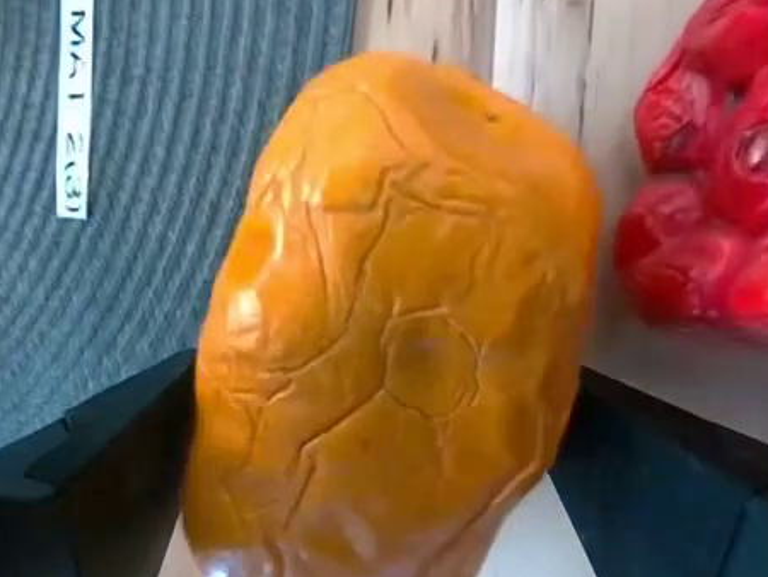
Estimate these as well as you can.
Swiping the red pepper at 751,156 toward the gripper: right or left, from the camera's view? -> left
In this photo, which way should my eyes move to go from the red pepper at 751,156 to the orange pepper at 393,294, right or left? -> left
